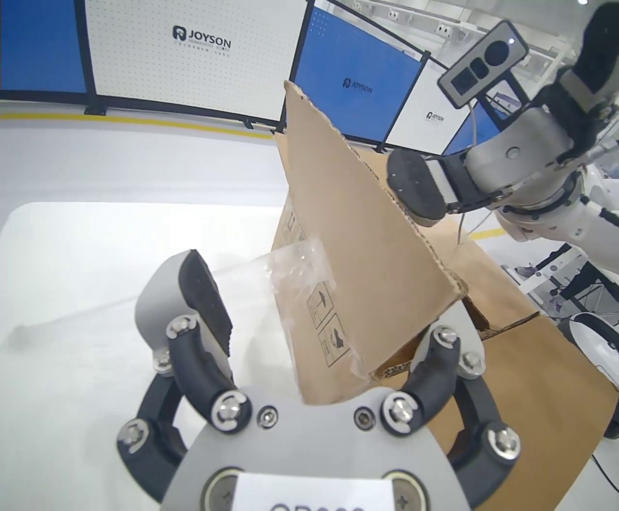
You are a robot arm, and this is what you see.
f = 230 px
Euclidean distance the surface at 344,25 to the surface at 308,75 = 0.48m
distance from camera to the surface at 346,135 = 2.68m
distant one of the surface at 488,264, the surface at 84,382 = the surface at 488,264
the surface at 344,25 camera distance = 1.85m
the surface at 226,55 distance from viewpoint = 1.68m
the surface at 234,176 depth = 1.60m
